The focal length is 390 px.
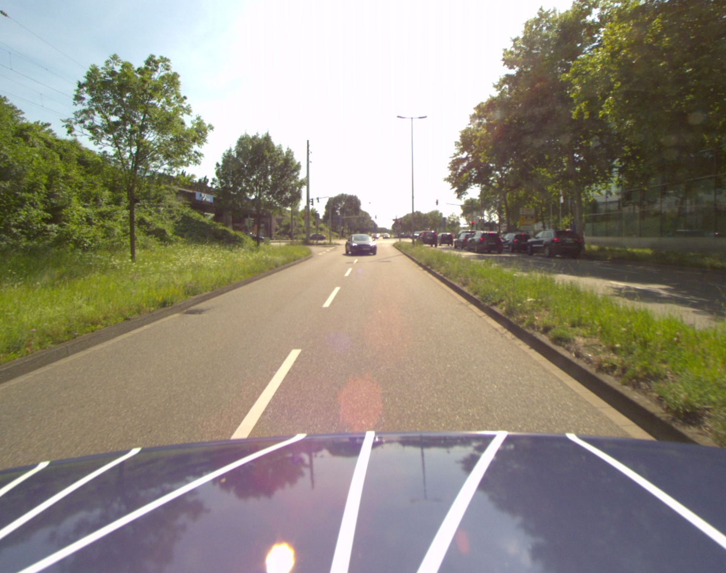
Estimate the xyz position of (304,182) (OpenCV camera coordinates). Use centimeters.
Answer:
(-421, -756, 2738)

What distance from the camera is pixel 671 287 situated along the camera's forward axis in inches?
450

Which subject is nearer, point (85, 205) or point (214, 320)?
point (214, 320)

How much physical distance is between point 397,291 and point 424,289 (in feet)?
2.68

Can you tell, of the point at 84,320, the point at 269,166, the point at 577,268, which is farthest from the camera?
the point at 269,166

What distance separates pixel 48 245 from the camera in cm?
1365

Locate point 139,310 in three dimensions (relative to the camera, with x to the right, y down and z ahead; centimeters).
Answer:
(-403, 40, 726)

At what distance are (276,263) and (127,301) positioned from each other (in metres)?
9.28

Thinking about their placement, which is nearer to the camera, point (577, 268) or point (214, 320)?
point (214, 320)

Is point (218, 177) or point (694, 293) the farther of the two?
point (218, 177)

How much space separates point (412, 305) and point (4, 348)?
6658mm

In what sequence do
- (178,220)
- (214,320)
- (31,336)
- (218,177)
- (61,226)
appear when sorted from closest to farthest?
1. (31,336)
2. (214,320)
3. (61,226)
4. (178,220)
5. (218,177)

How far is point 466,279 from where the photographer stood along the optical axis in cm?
1039

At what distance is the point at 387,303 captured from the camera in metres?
9.15

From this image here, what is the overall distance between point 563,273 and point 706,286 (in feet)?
13.6

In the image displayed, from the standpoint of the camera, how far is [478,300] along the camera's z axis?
8.27 m

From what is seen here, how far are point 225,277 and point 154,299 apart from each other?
4024 millimetres

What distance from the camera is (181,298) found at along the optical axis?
9.09m

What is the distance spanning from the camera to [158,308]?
25.5ft

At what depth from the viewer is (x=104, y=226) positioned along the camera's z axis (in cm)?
1665

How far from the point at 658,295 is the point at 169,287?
12319 millimetres

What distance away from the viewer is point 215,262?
1763 cm

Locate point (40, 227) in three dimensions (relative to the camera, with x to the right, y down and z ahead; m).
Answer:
(-11.18, -2.12, 13.61)
